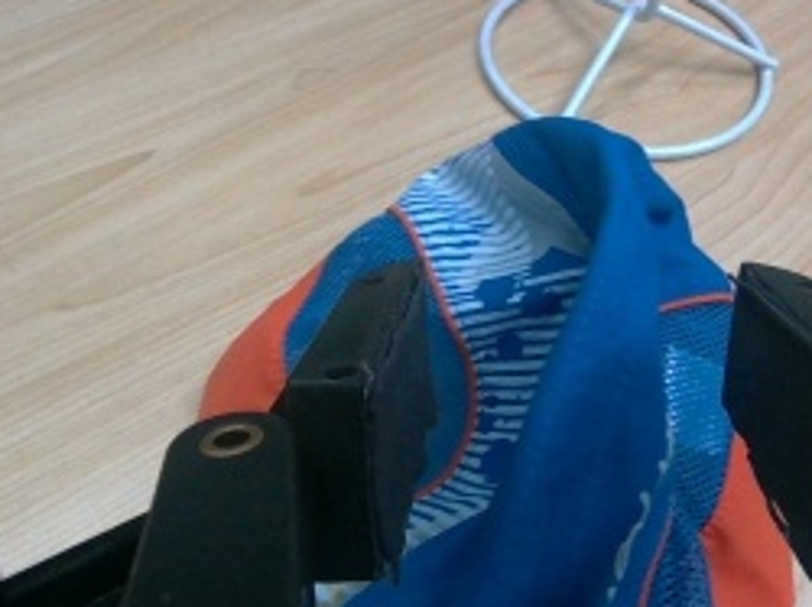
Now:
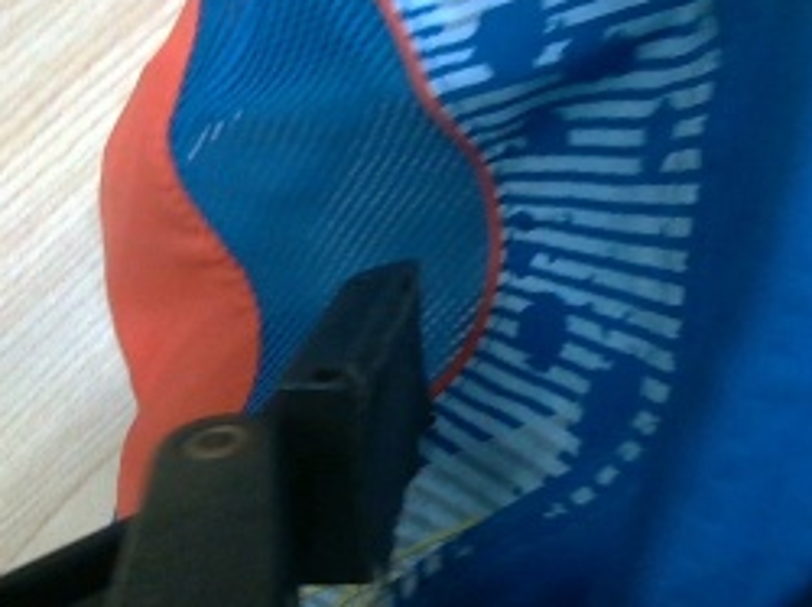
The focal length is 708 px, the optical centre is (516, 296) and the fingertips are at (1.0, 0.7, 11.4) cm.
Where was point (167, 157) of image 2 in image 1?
[280, 343]
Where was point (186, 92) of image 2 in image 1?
[302, 311]
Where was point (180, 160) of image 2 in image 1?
[287, 348]
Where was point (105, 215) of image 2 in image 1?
[217, 381]
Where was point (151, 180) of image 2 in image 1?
[264, 355]
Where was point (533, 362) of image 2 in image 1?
[487, 479]
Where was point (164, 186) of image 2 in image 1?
[271, 360]
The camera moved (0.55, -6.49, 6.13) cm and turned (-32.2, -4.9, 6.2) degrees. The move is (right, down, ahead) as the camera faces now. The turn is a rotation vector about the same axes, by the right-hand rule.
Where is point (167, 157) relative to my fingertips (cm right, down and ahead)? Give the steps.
Same point in image 1: (280, 343)
Lens distortion: small
With the camera's turn undone = (280, 343) rotated by (32.2, 4.9, -6.2) degrees = (306, -55)
Parallax in y = -55 - 157 = -212 px
Pixels from centre = -55 - 296 = -351 px
Depth = (focal length · move down - pixels from centre · move ahead) / parallax = (708 · (-6.49) - (-351) · 6.13) / (-212) = (-4594.92 - (-2151.63)) / (-212) = -2443.29 / (-212) = 11.5 cm
Right of the camera = (x - centre x) · depth / focal length = (167 - 516) · 11.5 / 708 = -5.7 cm
Down from the camera = (y - centre y) · depth / focal length = (157 - 296) · 11.5 / 708 = -2.3 cm
From the fingertips = (right, down, depth) - fingertips = (-5.7, -2.3, 11.5) - (1.0, 0.7, 11.4) = (-6.7, -3.0, 0.1) cm
Between the fingers? no
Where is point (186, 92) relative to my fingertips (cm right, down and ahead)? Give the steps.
Same point in image 1: (302, 311)
Lens distortion: small
With the camera's turn undone = (302, 311) rotated by (32.2, 4.9, -6.2) degrees = (320, -98)
Parallax in y = -98 - 92 = -190 px
Pixels from centre = -98 - 296 = -394 px
Depth = (focal length · move down - pixels from centre · move ahead) / parallax = (708 · (-6.49) - (-394) · 6.13) / (-190) = (-4594.92 - (-2415.22)) / (-190) = -2179.7 / (-190) = 11.5 cm
Right of the camera = (x - centre x) · depth / focal length = (186 - 516) · 11.5 / 708 = -5.4 cm
Down from the camera = (y - centre y) · depth / focal length = (92 - 296) · 11.5 / 708 = -3.3 cm
From the fingertips = (right, down, depth) - fingertips = (-5.4, -3.3, 11.5) - (1.0, 0.7, 11.4) = (-6.4, -4.0, 0.1) cm
Between the fingers? no
